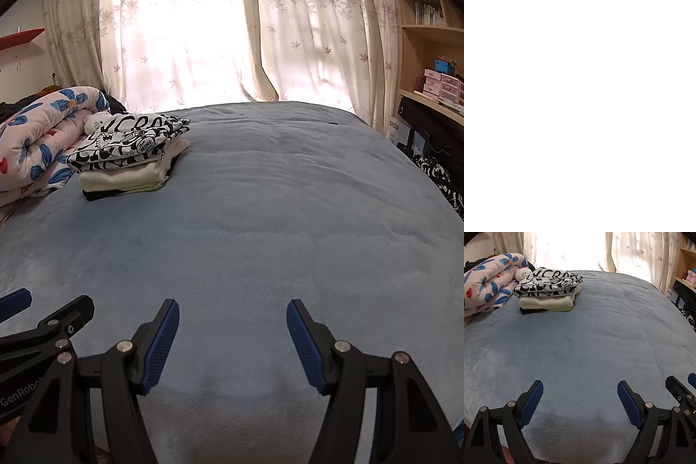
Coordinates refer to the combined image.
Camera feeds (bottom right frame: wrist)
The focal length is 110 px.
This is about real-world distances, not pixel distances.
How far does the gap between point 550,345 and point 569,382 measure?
0.424ft

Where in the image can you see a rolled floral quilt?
(479, 289)

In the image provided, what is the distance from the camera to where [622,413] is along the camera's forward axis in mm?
193

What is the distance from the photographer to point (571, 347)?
313 millimetres

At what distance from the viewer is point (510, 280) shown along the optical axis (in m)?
0.604

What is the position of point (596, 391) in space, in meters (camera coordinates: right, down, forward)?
(0.037, 0.097, 0.230)

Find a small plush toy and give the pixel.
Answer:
(523,273)

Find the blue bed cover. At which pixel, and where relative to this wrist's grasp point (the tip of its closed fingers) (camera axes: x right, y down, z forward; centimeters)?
[588,342], offset (2.7, -5.6, 19.4)

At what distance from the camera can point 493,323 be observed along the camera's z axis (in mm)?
417

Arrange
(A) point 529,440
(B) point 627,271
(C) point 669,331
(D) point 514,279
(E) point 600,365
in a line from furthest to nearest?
(B) point 627,271
(D) point 514,279
(C) point 669,331
(E) point 600,365
(A) point 529,440

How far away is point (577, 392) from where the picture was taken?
22.8 centimetres

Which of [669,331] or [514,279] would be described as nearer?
[669,331]

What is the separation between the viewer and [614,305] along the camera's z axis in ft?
1.574

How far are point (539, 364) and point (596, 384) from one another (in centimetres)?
15.3

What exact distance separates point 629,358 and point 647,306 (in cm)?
42.8

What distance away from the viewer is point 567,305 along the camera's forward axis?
1.326ft

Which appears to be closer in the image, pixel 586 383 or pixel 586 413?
pixel 586 413

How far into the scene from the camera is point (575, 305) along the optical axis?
470 millimetres

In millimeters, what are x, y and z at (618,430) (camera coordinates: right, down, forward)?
(80, 169, 170)

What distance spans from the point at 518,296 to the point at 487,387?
347mm
